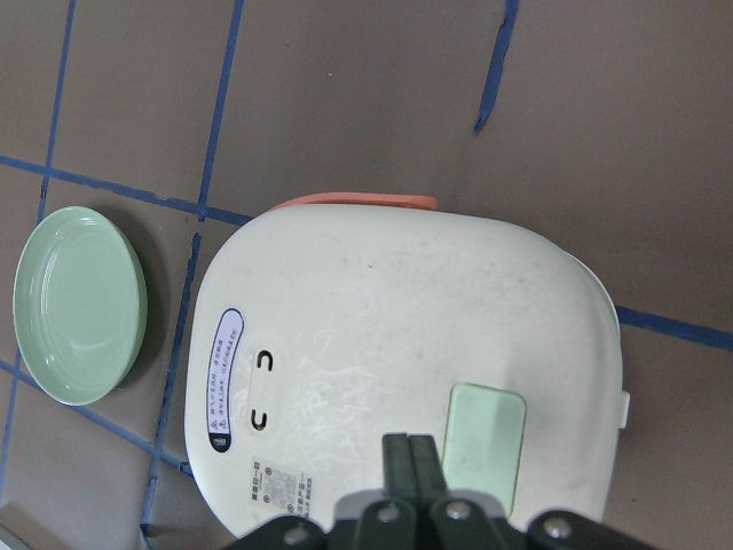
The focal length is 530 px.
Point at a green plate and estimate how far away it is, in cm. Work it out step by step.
Location: (80, 298)
Endpoints: (80, 207), (80, 403)
Span in pixels = 403 - 207 = 196 px
Actual span ≈ 19.6 cm
Depth = focal length · actual span / span in pixels = 530 · 19.6 / 196 = 53.0 cm
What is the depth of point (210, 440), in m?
0.235
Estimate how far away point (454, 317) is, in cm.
18.7
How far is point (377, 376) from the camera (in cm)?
19.8
